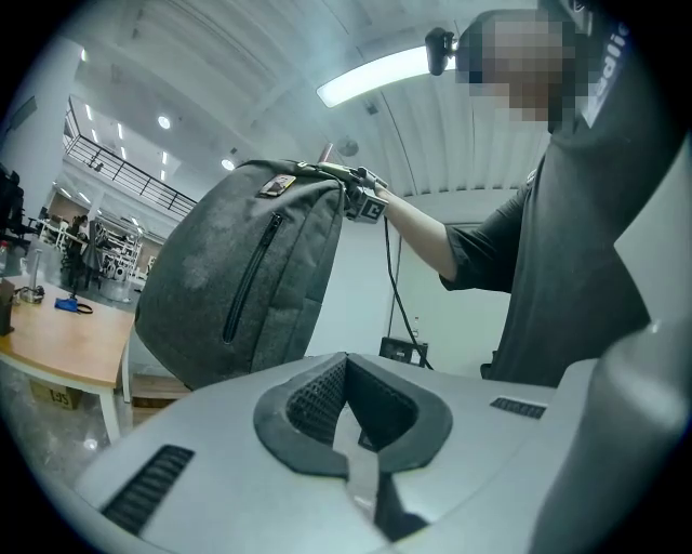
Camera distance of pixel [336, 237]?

0.3 m

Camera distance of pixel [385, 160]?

1.7 m

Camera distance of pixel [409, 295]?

2.0 m

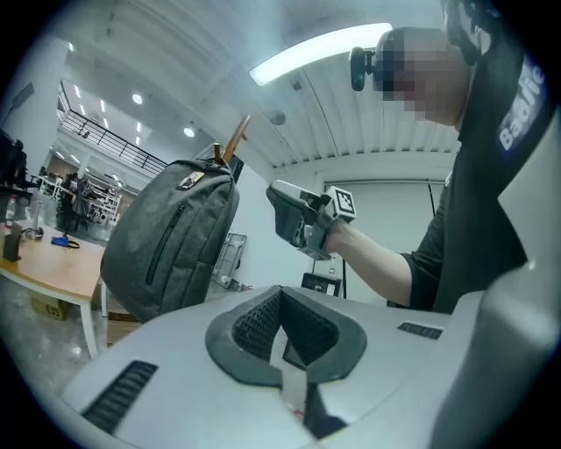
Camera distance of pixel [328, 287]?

1.1 m

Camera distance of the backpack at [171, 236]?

0.2 m

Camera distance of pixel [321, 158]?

2.2 m

